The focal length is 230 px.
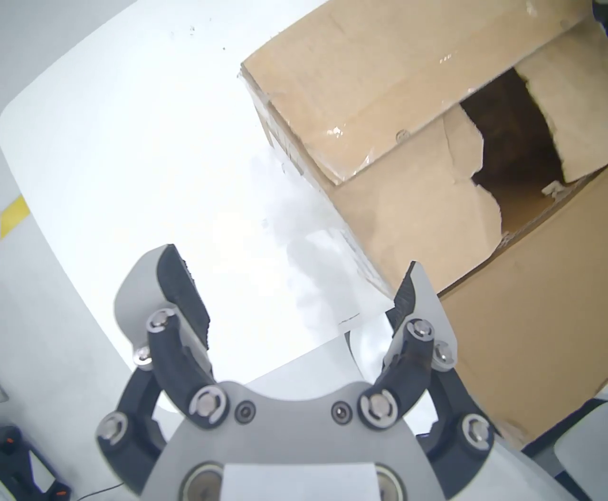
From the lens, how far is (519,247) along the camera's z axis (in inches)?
6.85

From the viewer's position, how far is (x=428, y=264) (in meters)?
0.185

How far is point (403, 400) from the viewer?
6.6 centimetres

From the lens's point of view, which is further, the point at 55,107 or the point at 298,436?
the point at 55,107

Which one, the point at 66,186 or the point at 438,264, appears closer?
the point at 438,264

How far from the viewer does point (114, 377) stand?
1.038 metres

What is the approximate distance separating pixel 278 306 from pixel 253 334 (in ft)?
0.204

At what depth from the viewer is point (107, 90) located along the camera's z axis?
1.025ft

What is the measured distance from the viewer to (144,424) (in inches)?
2.78

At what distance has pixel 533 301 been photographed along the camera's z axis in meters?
0.162

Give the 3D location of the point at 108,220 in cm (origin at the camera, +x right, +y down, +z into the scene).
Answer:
(-28.8, -4.8, 33.7)

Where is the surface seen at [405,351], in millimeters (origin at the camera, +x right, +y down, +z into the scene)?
(39, 35, 78)

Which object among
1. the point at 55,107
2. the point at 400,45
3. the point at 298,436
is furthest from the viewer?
the point at 55,107

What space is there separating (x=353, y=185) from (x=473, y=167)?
0.302 feet

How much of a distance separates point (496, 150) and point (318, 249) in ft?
0.987

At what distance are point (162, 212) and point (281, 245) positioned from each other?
187 mm

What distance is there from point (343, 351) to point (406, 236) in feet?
2.437

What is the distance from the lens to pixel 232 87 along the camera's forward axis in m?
0.314

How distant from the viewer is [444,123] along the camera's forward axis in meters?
0.163

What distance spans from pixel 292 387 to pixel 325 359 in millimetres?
169

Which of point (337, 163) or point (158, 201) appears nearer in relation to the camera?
point (337, 163)

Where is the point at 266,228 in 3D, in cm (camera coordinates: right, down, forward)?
(-4.2, -3.5, 34.0)

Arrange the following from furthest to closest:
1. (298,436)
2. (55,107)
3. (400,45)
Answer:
(55,107) > (400,45) > (298,436)
